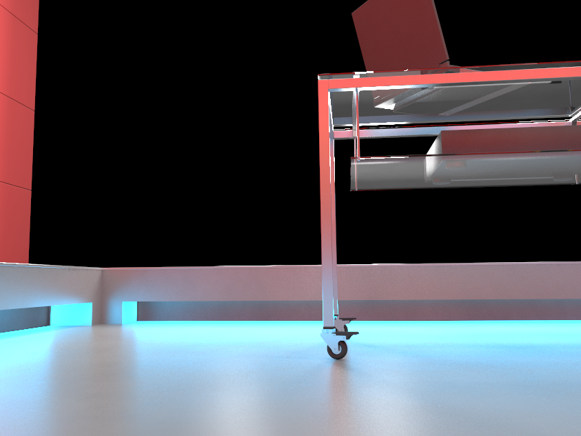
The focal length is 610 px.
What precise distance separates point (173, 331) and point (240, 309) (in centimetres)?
63

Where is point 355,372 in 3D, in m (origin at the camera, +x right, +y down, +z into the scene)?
(0.13, 0.31, 1.24)

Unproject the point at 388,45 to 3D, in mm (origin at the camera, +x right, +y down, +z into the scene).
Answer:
(272, -481, 1702)

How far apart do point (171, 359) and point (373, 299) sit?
134 centimetres

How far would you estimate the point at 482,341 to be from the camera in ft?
6.08

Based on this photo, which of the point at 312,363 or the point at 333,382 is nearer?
the point at 333,382

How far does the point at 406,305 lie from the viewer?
2825 mm

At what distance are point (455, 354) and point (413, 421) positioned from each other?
0.76 metres

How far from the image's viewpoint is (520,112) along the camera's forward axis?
188cm

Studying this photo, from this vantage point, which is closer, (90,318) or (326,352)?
(326,352)

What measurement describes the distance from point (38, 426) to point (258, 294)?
1.93 metres

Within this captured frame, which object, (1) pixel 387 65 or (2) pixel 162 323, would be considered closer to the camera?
(1) pixel 387 65

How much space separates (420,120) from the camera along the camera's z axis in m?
1.95

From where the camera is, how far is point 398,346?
5.62ft

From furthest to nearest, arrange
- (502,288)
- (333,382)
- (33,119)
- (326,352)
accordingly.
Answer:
(33,119), (502,288), (326,352), (333,382)

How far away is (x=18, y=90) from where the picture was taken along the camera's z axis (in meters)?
3.56

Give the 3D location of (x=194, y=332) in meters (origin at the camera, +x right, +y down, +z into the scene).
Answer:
(-0.35, 0.42, 2.23)

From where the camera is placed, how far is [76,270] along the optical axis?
250 cm

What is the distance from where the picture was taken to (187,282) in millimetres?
2729

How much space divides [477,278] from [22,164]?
2.64 m

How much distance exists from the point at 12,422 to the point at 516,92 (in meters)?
1.45

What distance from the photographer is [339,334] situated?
1430 mm

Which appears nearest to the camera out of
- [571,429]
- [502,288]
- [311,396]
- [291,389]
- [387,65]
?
[571,429]
